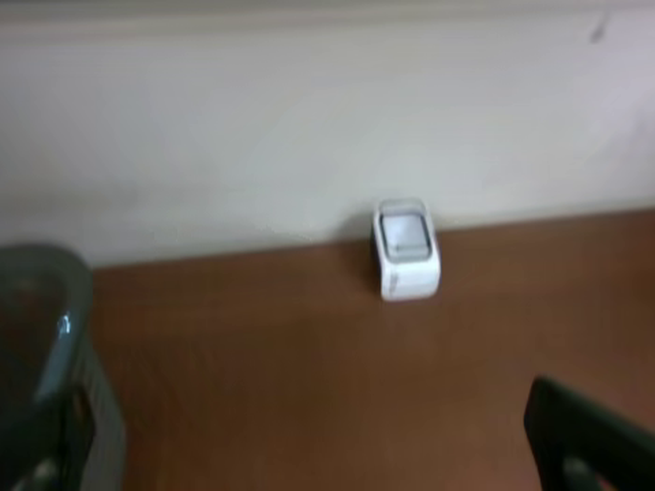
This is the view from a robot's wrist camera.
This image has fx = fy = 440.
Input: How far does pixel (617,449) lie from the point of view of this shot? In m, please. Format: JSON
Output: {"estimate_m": 0.069}
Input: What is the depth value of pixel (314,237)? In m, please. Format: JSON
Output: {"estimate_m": 0.767}
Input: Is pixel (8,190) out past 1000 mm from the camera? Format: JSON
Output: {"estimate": false}
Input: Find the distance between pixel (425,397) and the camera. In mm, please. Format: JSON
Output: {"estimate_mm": 585}
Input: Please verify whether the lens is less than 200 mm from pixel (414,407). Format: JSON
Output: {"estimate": false}
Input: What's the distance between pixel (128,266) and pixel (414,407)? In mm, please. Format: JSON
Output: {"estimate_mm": 495}
